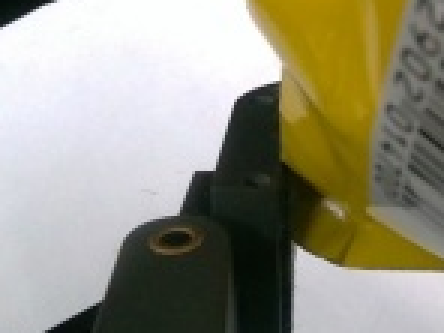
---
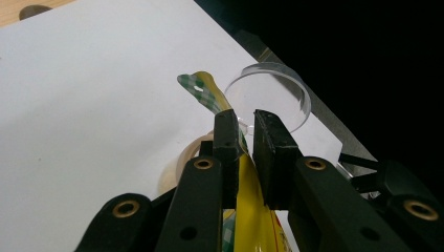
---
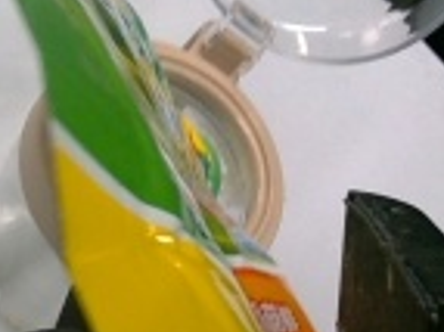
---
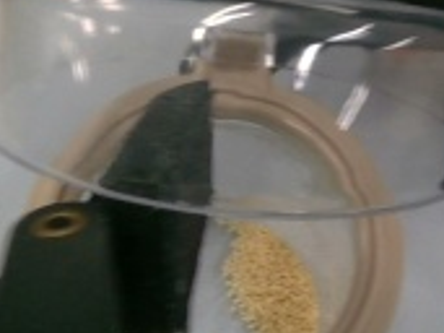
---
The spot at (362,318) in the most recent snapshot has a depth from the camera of 4.6 inches.
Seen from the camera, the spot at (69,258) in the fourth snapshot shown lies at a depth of 2.7 inches.
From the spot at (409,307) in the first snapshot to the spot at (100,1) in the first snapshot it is 10.7 inches.
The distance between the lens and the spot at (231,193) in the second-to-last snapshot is 8.5 inches.
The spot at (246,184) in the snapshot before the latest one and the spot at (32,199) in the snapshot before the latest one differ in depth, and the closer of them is the spot at (32,199) in the snapshot before the latest one.
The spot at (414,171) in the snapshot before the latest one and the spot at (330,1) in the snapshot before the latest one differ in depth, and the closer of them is the spot at (330,1) in the snapshot before the latest one.
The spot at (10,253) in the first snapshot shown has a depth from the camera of 11.7 inches.
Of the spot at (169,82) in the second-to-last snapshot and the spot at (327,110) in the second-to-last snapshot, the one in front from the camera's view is the spot at (169,82) in the second-to-last snapshot.
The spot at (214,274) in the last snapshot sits 8.3 inches from the camera.
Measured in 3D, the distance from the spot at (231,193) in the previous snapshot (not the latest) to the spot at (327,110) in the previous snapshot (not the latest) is 6.9 inches.
